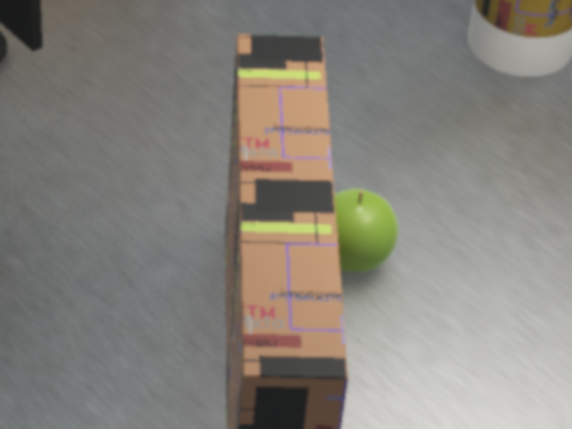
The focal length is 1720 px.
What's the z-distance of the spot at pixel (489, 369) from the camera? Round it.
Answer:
1.18m
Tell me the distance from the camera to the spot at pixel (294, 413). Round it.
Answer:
0.94m
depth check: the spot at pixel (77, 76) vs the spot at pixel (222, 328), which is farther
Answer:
The spot at pixel (77, 76)
